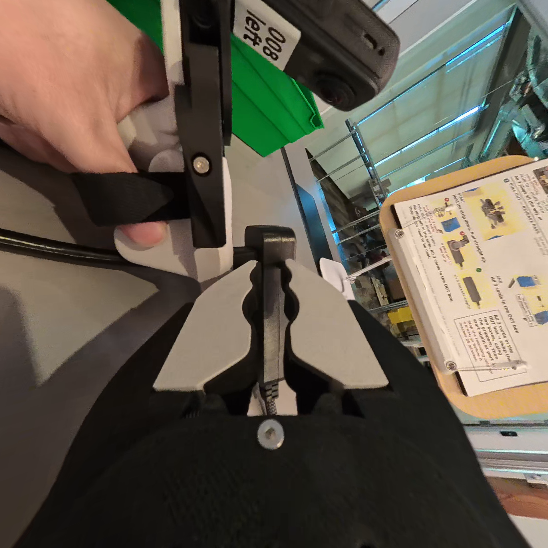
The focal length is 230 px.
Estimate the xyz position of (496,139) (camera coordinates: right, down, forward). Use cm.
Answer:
(390.6, -236.7, 403.6)

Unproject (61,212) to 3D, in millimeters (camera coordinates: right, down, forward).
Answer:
(-116, -33, 125)

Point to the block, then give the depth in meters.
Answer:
(271, 326), 0.158 meters

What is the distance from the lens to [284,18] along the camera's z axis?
0.098 metres

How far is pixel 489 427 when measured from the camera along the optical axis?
2.936m

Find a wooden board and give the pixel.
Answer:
(394, 212)

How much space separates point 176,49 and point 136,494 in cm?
12.7

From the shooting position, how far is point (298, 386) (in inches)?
2.90

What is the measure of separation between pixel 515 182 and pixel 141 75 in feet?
1.557

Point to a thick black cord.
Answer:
(59, 249)

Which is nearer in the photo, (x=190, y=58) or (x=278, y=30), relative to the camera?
(x=190, y=58)

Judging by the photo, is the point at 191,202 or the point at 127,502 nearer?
the point at 127,502

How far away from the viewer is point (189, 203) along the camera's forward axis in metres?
0.101

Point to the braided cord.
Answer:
(271,406)

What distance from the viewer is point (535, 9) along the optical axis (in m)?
1.979

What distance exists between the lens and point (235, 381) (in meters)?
0.069

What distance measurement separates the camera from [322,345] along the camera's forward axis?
0.076 metres

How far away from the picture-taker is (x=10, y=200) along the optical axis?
110 millimetres

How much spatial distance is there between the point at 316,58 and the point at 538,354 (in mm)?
424

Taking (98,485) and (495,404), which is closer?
(98,485)

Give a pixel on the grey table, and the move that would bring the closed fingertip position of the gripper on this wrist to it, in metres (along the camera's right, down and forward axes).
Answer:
(74,311), offset (-0.099, 0.025, -0.030)

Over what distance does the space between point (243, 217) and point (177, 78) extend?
18.8 centimetres
